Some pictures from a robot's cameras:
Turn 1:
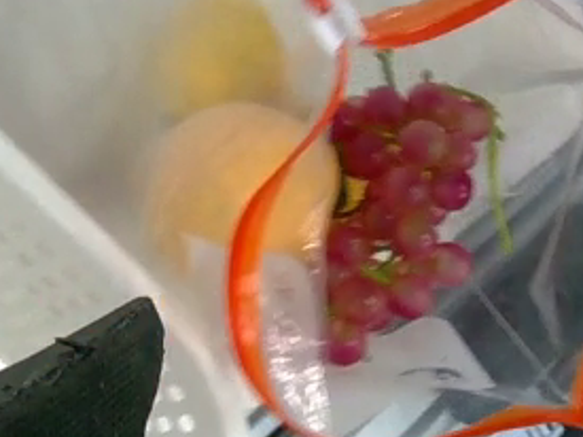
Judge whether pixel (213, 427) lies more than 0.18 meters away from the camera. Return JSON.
{"value": true}
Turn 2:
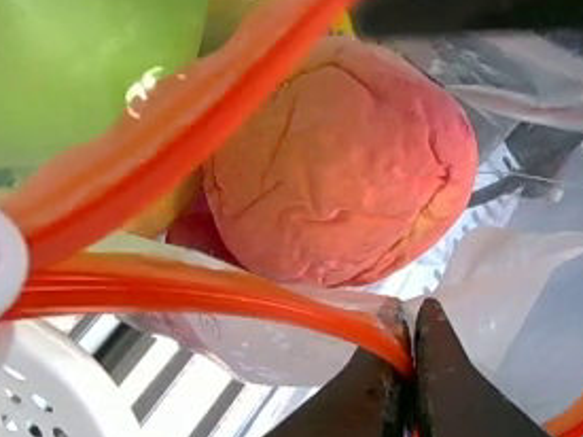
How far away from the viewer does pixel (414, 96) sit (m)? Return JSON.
{"value_m": 0.19}
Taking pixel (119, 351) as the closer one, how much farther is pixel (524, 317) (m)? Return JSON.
{"value_m": 0.16}
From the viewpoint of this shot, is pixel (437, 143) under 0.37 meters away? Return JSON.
{"value": true}
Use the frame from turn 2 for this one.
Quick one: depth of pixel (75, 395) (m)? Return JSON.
{"value_m": 0.23}
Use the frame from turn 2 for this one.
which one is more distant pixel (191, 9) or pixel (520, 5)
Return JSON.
{"value": "pixel (191, 9)"}
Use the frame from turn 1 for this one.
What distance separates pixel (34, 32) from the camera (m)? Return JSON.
{"value_m": 0.37}
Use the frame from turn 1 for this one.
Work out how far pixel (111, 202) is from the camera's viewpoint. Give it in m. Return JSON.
{"value_m": 0.38}
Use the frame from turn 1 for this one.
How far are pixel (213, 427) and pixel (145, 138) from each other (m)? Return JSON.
{"value_m": 0.15}
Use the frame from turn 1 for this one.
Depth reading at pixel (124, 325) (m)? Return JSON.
{"value_m": 0.14}
